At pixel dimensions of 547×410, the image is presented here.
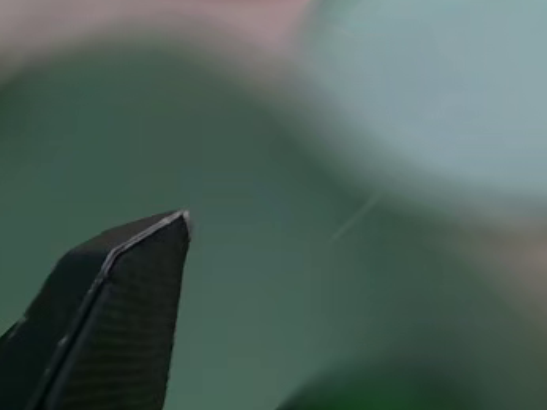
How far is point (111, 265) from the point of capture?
7.6cm

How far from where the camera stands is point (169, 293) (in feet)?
0.310

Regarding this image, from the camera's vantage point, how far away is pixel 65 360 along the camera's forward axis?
6.4 cm

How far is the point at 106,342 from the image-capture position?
7.1 cm

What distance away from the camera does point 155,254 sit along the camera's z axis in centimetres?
8.9

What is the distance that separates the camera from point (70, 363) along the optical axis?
6.4cm

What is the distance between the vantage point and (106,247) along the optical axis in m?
0.080

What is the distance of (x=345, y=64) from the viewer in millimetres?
286

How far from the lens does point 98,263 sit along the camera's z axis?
0.076 meters
